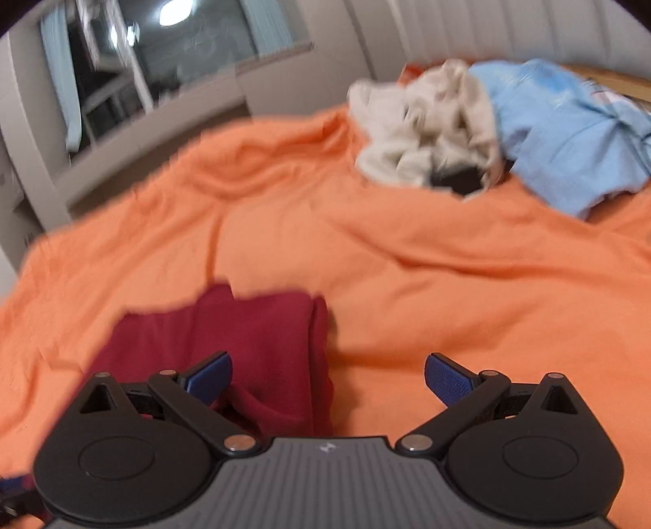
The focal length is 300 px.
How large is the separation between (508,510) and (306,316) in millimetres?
196

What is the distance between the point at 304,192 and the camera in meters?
0.484

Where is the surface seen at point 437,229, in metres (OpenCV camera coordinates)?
(0.103, -0.052, 0.273)

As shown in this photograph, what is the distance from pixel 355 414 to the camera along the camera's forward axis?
18.1 cm

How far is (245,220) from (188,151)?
0.504m

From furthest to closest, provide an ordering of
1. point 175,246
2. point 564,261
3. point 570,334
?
point 175,246, point 564,261, point 570,334

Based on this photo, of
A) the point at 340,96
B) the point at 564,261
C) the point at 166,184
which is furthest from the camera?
the point at 340,96

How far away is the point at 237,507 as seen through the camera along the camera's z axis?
0.121ft

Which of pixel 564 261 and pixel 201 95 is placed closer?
pixel 564 261

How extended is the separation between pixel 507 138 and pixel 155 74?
106.98 inches

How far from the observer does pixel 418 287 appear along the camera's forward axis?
0.241 meters

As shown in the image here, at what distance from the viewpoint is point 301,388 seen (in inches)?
6.69

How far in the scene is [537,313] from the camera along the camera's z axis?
0.184 m

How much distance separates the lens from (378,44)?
1.358 m

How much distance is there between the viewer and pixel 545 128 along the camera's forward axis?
26.1 centimetres

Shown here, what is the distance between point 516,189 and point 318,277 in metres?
0.272

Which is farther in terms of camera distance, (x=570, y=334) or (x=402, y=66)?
(x=402, y=66)

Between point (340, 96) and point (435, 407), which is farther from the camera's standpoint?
point (340, 96)

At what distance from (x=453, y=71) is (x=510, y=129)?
12.7cm

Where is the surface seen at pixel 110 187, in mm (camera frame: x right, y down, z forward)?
(-1448, -638, 1539)

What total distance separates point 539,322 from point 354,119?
21.66 inches

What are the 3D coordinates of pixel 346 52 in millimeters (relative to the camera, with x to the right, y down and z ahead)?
(99, -1330, 1365)

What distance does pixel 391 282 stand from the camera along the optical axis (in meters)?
0.253
